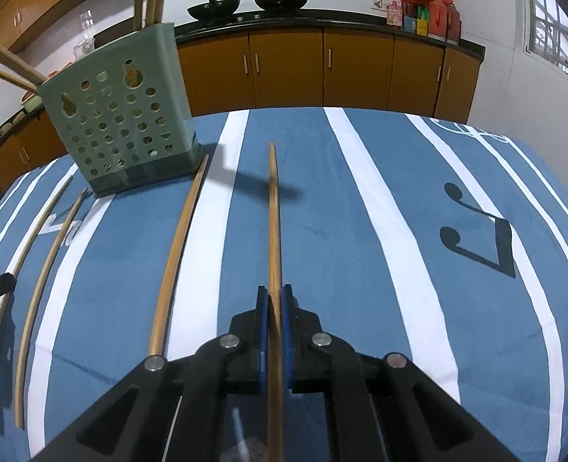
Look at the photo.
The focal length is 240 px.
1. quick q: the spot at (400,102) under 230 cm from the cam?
yes
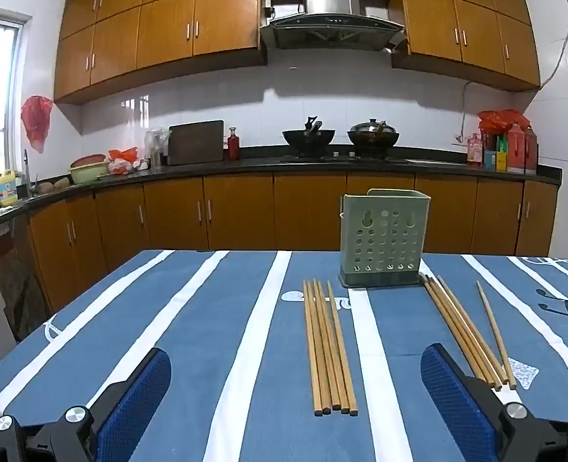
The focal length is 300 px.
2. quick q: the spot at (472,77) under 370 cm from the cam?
yes
